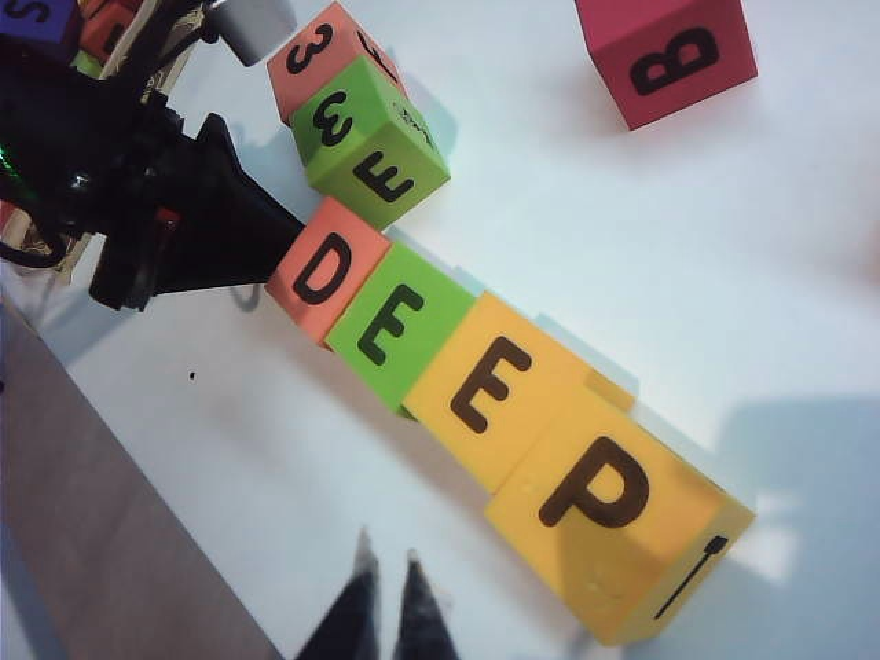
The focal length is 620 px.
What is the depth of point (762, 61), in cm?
24.2
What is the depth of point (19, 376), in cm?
222.6
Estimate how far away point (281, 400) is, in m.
0.326
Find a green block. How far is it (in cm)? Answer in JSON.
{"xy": [365, 143], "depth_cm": 27.7}
